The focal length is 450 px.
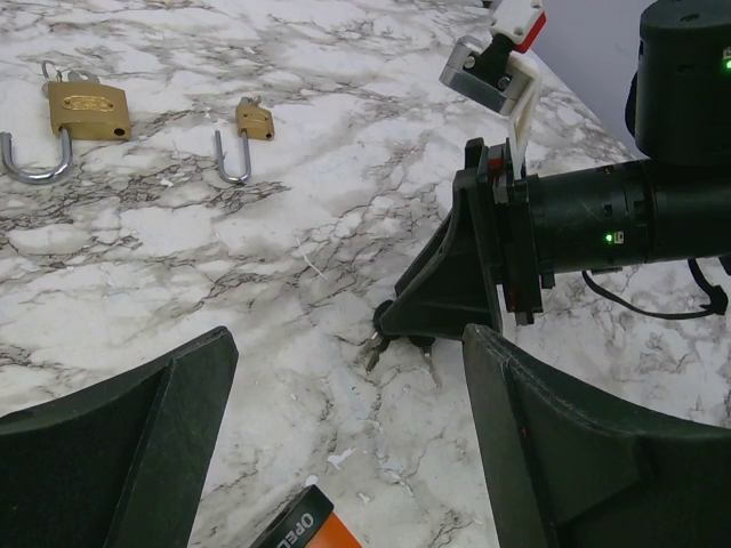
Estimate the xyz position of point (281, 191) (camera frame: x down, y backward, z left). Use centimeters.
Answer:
(-7.1, -35.6, 7.0)

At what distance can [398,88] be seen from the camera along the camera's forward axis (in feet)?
1.679

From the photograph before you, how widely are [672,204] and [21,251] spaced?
0.348m

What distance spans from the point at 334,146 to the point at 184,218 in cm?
16.1

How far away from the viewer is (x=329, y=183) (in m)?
0.382

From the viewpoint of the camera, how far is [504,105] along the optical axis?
221 mm

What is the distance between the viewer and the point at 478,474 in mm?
286

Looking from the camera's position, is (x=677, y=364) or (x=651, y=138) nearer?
(x=651, y=138)

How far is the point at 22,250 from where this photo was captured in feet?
0.840

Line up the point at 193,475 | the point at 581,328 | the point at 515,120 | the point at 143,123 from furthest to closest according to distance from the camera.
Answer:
the point at 581,328
the point at 143,123
the point at 515,120
the point at 193,475

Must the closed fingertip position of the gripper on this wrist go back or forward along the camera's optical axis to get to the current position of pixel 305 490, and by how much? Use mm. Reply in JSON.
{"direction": "forward", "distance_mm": 84}

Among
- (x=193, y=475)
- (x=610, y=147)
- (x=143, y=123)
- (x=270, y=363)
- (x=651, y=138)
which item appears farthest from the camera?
(x=610, y=147)

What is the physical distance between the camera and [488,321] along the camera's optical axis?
26.5 cm

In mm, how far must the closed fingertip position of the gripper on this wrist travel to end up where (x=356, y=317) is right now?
168

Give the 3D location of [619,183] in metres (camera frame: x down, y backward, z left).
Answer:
(-0.048, -0.222, -0.125)

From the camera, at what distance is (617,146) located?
65.3cm

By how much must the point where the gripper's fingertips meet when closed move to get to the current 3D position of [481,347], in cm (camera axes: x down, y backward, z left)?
(0.1, 2.2, -3.9)

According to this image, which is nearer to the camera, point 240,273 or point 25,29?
point 240,273

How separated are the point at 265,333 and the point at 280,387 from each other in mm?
36

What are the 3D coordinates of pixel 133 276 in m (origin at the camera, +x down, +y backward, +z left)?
(-0.002, -0.272, 0.145)

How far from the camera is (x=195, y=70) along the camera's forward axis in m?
0.399

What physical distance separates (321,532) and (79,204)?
0.246 m

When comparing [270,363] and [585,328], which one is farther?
[585,328]

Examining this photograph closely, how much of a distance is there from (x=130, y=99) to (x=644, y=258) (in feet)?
1.235

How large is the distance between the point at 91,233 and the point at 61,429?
25.3 centimetres

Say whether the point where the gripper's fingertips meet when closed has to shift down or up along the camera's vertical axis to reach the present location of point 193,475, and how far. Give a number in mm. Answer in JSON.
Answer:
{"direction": "down", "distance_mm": 31}

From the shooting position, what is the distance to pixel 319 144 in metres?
0.405
